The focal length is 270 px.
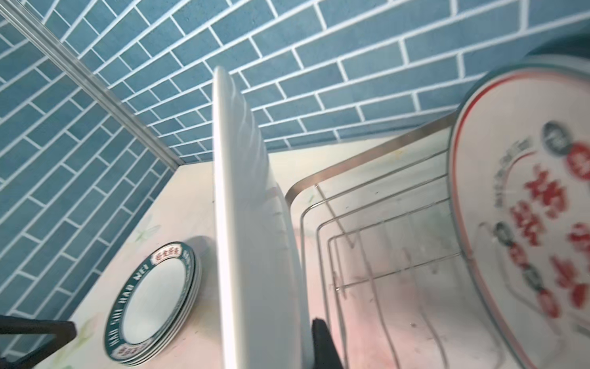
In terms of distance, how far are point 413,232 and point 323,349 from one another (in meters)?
0.280

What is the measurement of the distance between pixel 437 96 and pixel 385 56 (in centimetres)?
9.7

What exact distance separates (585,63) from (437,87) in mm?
290

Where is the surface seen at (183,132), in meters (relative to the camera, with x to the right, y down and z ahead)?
(-0.306, -0.132, 0.731)

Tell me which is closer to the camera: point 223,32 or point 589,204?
point 589,204

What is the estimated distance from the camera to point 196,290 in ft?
1.377

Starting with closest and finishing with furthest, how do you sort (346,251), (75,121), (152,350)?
(346,251), (152,350), (75,121)

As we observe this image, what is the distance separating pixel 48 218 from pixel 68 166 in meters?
0.120

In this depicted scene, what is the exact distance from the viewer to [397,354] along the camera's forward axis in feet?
0.846

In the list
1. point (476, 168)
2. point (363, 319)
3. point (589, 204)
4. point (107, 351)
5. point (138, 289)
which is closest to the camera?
point (589, 204)

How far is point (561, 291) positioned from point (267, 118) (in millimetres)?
499

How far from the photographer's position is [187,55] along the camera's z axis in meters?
0.511

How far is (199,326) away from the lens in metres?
0.401

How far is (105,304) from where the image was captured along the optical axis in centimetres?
56.0

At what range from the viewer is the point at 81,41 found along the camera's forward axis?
59.4 cm

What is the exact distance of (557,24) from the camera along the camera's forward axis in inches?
11.35

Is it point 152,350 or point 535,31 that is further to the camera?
point 152,350

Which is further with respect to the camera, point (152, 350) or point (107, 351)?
point (107, 351)

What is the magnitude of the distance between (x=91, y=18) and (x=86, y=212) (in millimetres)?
420

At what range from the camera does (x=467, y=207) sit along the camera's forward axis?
227 mm

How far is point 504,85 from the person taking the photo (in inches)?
6.24

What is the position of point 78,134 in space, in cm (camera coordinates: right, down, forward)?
(-54.2, -11.7, 66.4)

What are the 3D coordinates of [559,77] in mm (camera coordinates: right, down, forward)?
(127, -49, 128)
